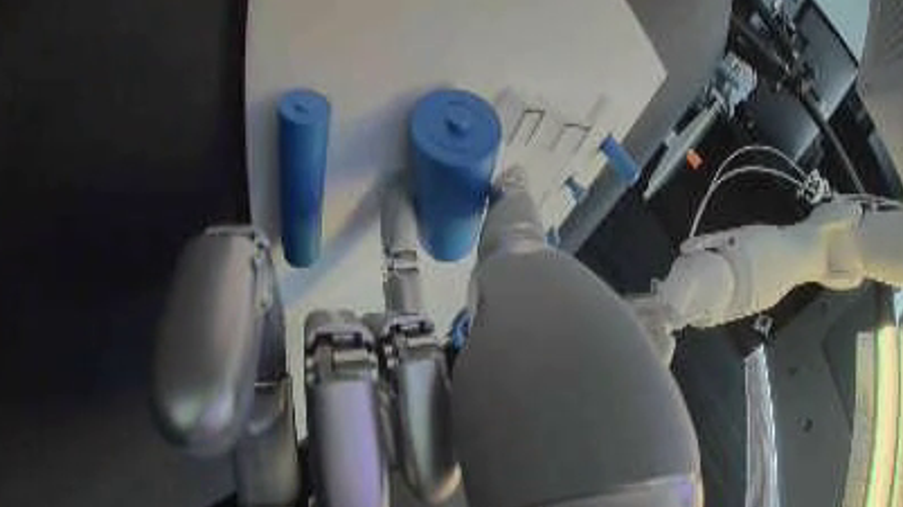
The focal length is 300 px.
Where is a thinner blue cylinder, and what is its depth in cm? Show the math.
Pixel: (302, 176)
Edge pixels: (302, 91), (302, 267)
Span in the image = 267 - 91 = 176 px
Actual span ≈ 4.6 cm
Depth = focal length · actual span / span in the image = 300 · 4.6 / 176 = 7.8 cm
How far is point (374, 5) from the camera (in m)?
0.069
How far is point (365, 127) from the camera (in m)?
0.097
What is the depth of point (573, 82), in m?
0.162
